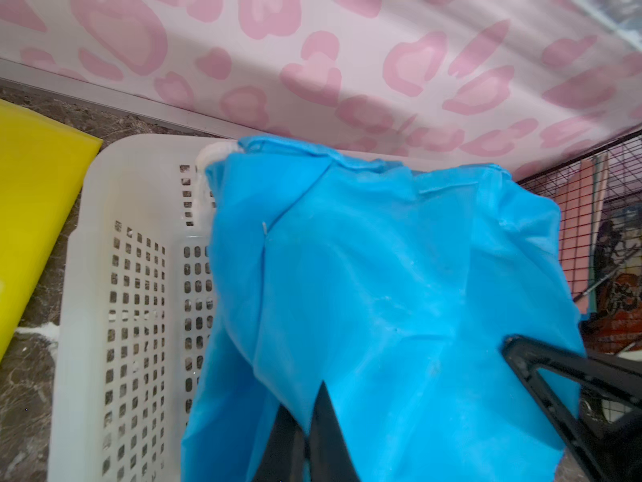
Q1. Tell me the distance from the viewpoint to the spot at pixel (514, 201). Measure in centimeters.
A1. roughly 17.0 cm

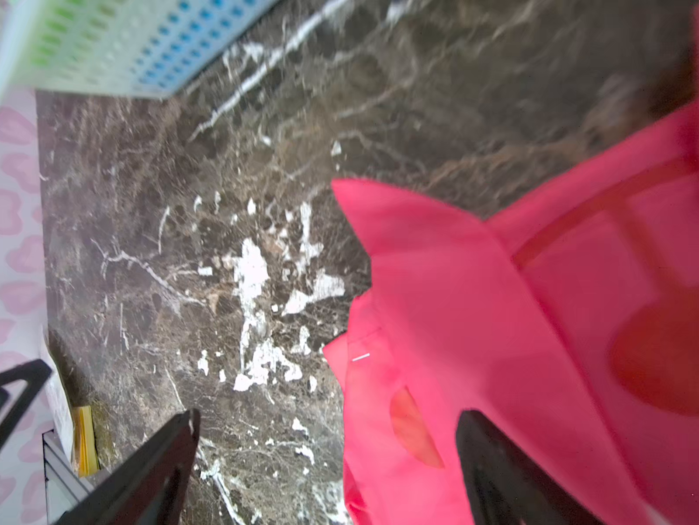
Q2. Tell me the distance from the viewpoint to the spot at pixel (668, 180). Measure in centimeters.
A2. roughly 10.1 cm

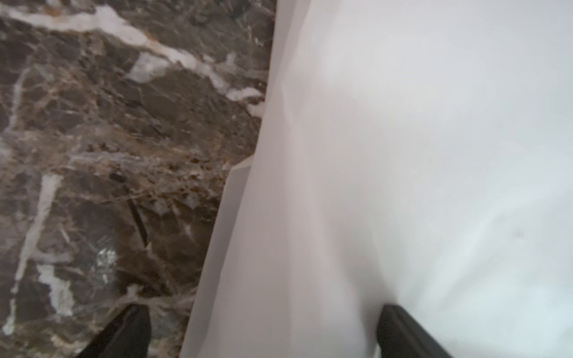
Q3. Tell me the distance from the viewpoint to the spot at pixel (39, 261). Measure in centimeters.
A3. roughly 9.5 cm

